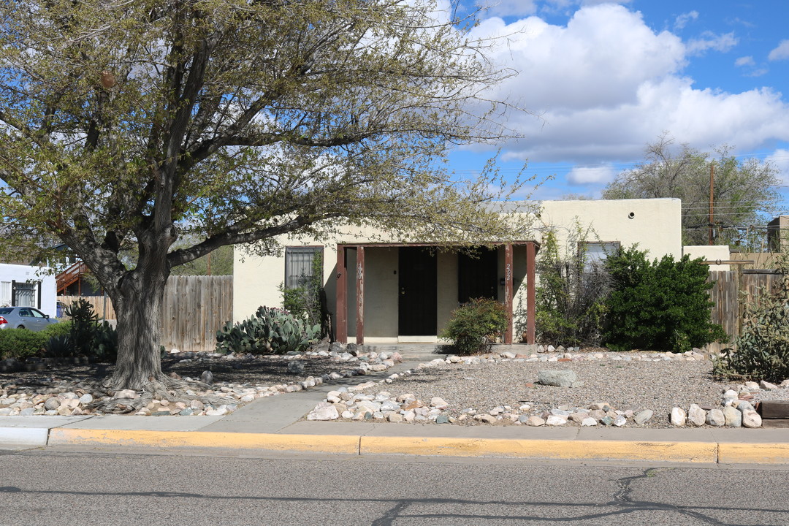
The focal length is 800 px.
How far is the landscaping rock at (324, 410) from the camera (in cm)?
968.0
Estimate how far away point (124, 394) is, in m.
10.711
